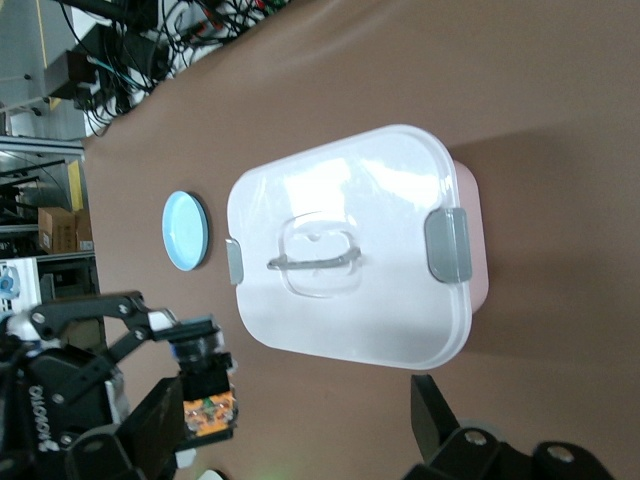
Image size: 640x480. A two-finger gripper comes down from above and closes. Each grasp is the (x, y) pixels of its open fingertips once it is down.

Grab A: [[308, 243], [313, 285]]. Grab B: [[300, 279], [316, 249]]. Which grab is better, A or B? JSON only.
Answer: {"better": "A", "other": "slips"}

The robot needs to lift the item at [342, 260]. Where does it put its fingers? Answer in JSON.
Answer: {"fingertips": [[311, 251], [313, 277]]}

